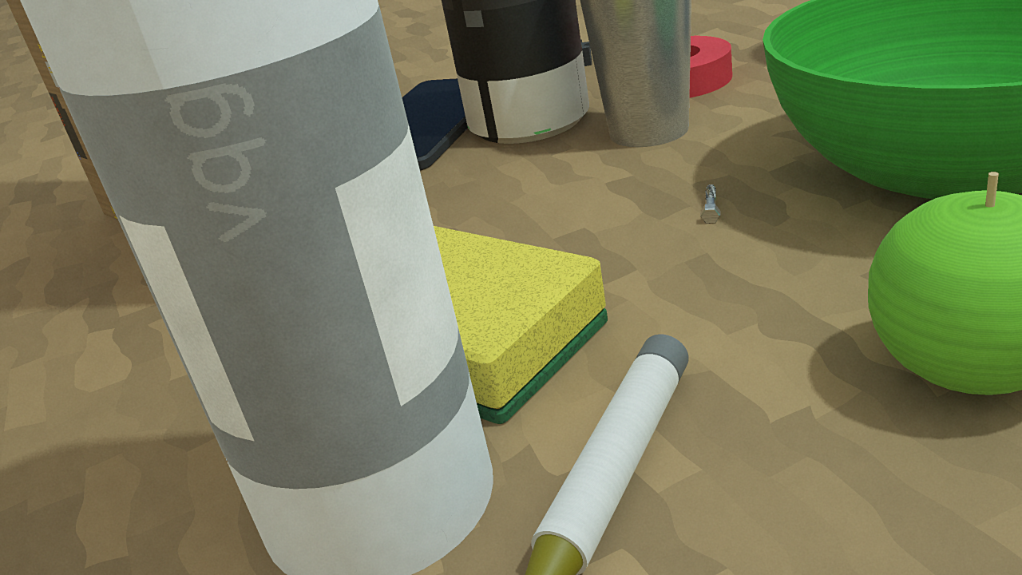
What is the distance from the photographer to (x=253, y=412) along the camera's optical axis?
22.1 cm

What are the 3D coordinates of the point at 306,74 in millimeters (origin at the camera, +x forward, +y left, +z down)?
(185, 43, -45)

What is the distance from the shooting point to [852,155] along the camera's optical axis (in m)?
0.36

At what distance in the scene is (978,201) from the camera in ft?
0.85

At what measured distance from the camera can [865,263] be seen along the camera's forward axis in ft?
1.15

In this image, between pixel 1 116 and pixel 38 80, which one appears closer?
pixel 1 116

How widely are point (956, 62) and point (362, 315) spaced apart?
37.3 cm

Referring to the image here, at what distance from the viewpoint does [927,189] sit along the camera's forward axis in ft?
1.18

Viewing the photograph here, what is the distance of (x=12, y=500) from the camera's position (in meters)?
0.32

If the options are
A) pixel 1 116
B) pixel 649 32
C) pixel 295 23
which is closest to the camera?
pixel 295 23

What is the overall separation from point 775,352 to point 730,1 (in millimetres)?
488

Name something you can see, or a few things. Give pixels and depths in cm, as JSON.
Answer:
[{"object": "bolt", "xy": [710, 206], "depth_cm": 39.9}]

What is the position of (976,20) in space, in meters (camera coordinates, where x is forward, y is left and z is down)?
(0.441, -0.235, -0.135)

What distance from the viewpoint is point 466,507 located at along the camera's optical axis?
0.852 ft

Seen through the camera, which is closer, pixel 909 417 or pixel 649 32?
pixel 909 417

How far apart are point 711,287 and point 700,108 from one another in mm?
205

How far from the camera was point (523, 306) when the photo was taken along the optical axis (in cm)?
31.3

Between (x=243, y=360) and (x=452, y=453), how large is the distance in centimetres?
6.8
